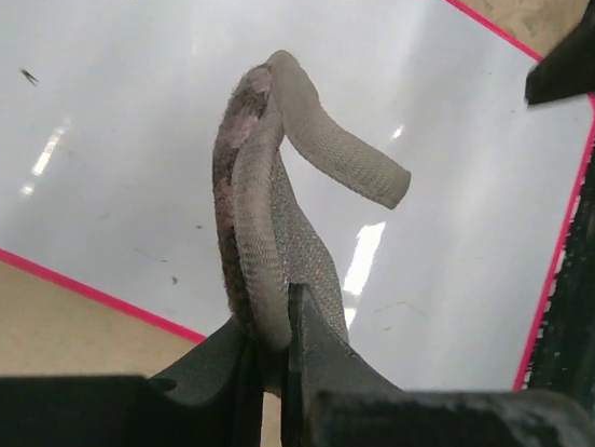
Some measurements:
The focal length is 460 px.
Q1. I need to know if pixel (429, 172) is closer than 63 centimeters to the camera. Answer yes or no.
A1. yes

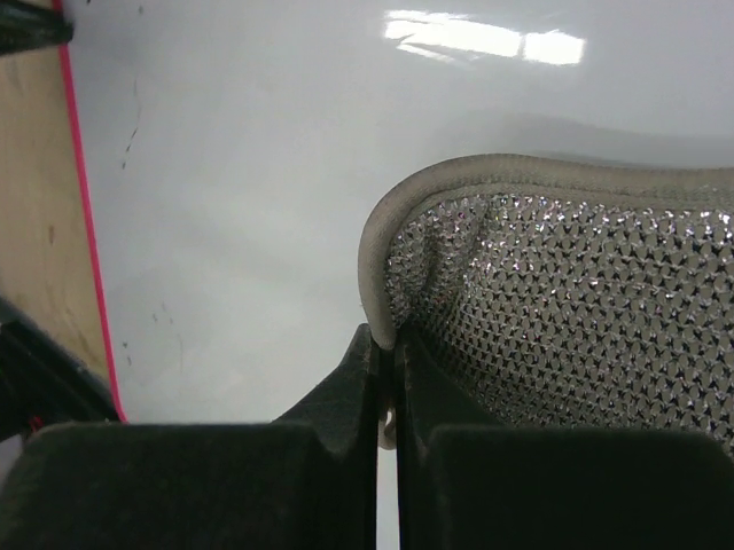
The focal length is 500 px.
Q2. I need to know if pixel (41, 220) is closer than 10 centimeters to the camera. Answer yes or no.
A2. no

